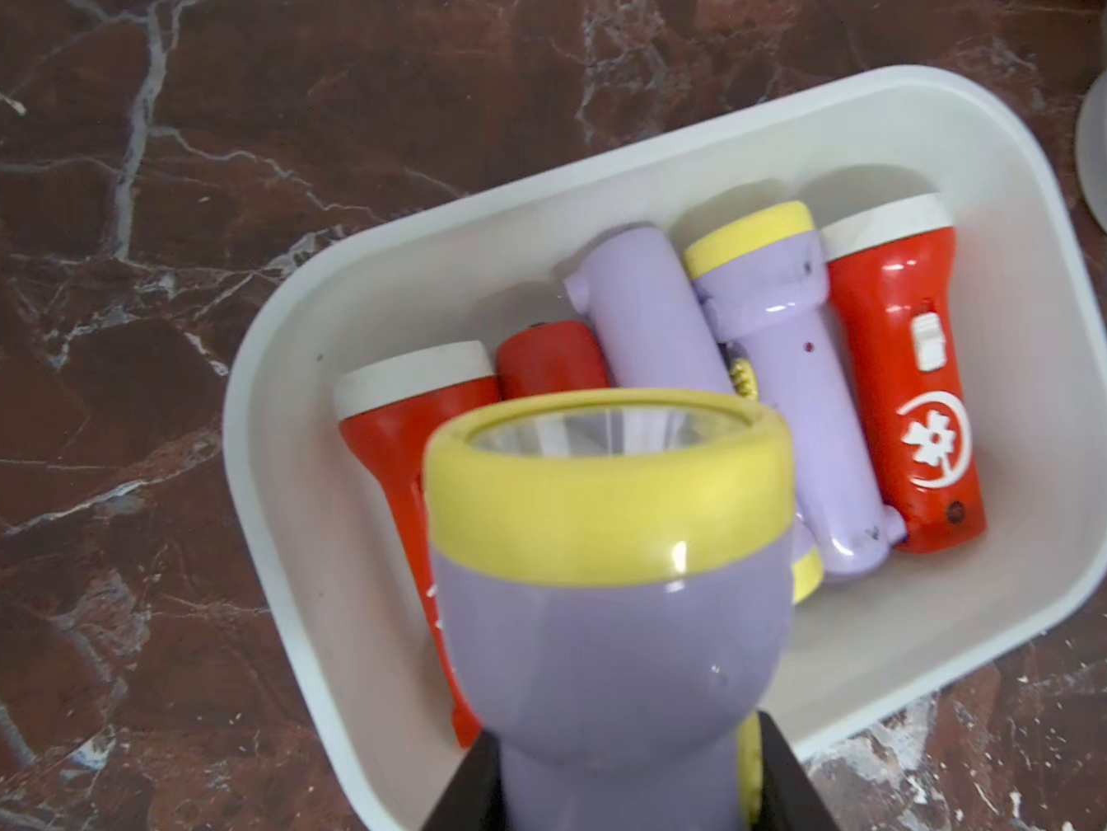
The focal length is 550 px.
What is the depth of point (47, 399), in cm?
18.2
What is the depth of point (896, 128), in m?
0.178
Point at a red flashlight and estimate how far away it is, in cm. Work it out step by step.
Pixel: (892, 245)
Endpoints: (885, 204), (925, 552)
Apparent size = sqrt((925 - 885)^2 + (552 - 204)^2) = 350 px
True size ≈ 11.4 cm
Distance from the camera = focal length * true size / apparent size = 550 * 11.4 / 350 = 17.9 cm
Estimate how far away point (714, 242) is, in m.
0.179
